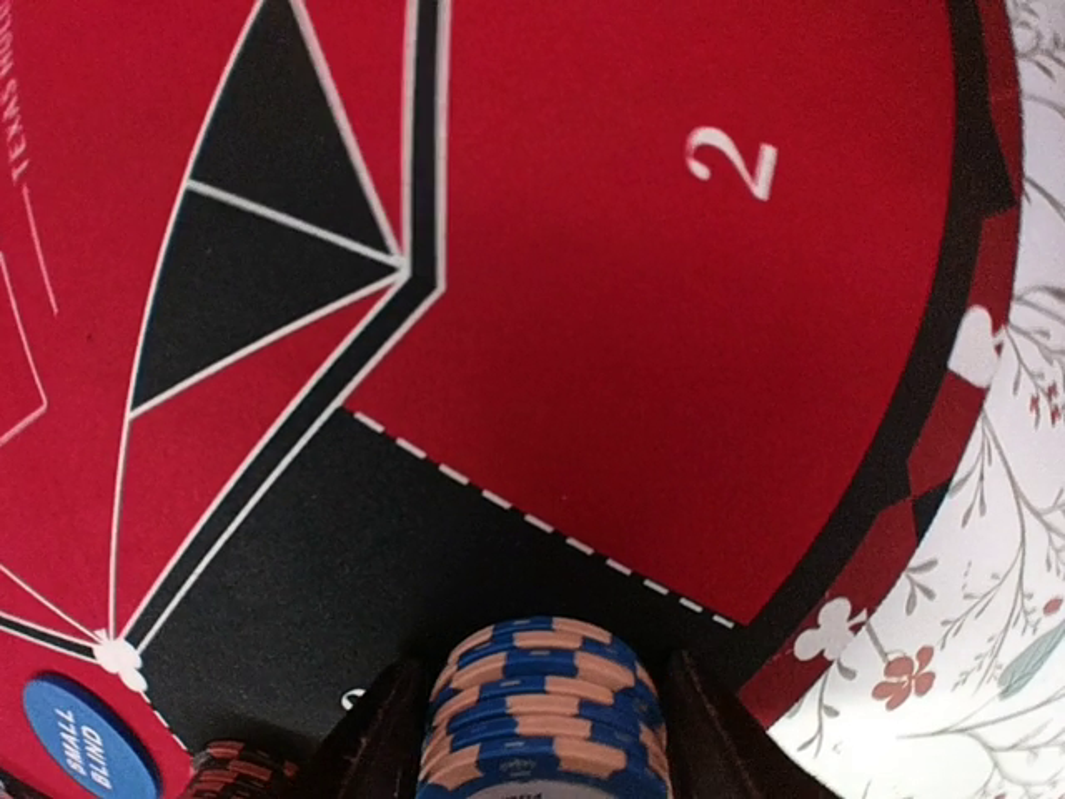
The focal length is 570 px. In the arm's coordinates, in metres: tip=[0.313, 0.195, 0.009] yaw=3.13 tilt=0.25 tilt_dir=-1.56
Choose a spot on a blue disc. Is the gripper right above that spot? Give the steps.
Blue disc: pixel (102, 739)
Where the gripper would land: (543, 681)
Error right in the picture ≈ -0.115 m
Error up in the picture ≈ -0.034 m
Picture right, in the arm's axes = (cos(yaw), sin(yaw)) = (cos(3.13), sin(3.13)) = (-1.000, 0.012)
Picture up, in the arm's axes = (-sin(yaw), cos(yaw)) = (-0.012, -1.000)
Move = error right × picture right + error up × picture up = -0.115 × (-1.000, 0.012) + (-0.034) × (-0.012, -1.000) = (0.115, 0.033) m
New position = tip + move = (0.313, 0.195) + (0.115, 0.033) = (0.428, 0.228) m
Length of the move = √(0.115² + 0.033²) = 0.120 m
Lined up (within 0.02 m)? 0.120 ≥ 0.02, so no
